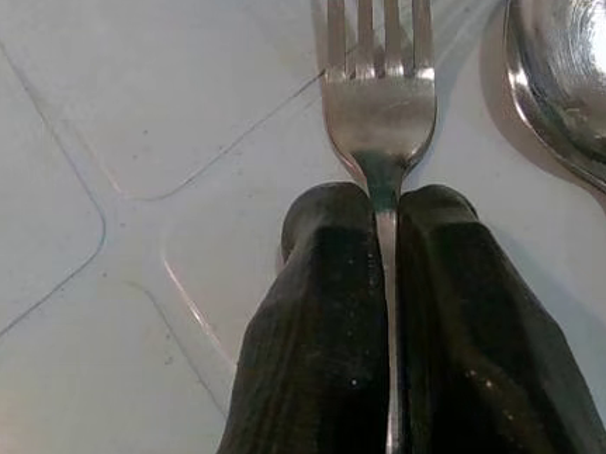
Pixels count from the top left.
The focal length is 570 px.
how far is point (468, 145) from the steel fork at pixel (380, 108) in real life about 20 mm
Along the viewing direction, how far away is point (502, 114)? about 115 mm
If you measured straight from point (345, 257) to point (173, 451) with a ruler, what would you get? about 47 mm
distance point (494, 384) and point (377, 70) about 80 mm
